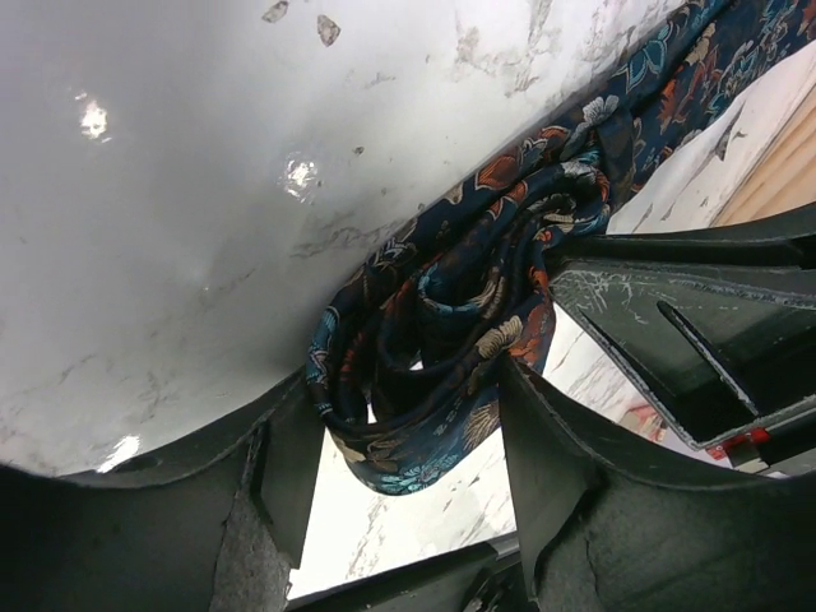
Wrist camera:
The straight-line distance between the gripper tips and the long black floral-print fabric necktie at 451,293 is 3 cm.
